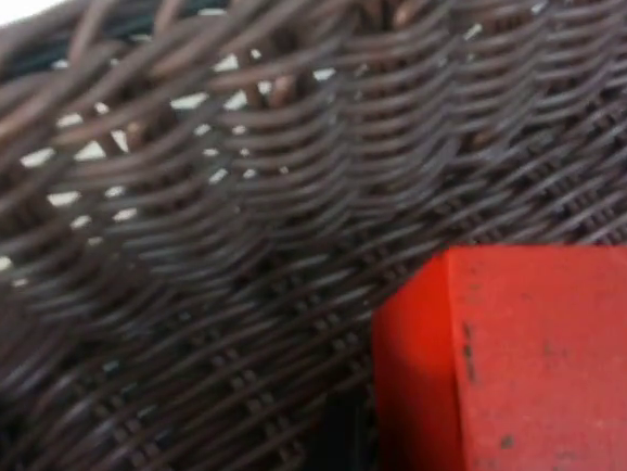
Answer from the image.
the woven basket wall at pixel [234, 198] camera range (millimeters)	125
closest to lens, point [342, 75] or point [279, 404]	point [342, 75]
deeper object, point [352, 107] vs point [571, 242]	point [571, 242]
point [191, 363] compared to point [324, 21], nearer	point [324, 21]
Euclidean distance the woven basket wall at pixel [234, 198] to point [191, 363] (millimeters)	35
